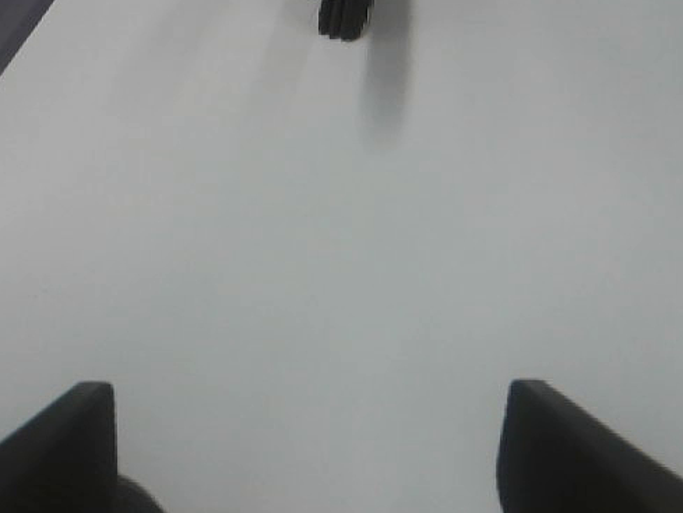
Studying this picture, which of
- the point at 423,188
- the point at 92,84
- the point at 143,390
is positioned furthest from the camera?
the point at 92,84

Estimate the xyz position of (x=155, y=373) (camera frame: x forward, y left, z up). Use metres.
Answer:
(0.374, 0.100, -0.063)

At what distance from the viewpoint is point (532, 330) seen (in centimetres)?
39.8

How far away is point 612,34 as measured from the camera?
55.4 centimetres

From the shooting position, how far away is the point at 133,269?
413mm

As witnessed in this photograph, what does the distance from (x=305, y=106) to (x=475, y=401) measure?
243 millimetres

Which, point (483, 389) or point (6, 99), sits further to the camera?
point (6, 99)

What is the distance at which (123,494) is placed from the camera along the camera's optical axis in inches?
13.10

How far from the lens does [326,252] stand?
424mm

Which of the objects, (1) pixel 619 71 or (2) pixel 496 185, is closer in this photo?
(2) pixel 496 185

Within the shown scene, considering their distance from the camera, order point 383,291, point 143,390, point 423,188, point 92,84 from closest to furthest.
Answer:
point 143,390, point 383,291, point 423,188, point 92,84

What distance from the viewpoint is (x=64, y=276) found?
0.41 metres

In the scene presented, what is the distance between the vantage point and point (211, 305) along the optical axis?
0.40m

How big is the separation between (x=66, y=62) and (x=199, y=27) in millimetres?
106

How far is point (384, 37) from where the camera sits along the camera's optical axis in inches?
21.58

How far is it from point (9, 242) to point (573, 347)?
336 millimetres

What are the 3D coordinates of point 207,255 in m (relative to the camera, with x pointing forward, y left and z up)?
(0.420, 0.081, 0.001)

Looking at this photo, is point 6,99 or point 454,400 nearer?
point 454,400

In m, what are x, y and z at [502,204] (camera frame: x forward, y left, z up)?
(0.450, -0.102, 0.033)

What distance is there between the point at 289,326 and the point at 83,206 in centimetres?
16.0

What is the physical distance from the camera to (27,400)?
1.191 feet

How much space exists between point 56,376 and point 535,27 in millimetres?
433

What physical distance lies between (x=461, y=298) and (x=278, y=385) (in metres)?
0.12
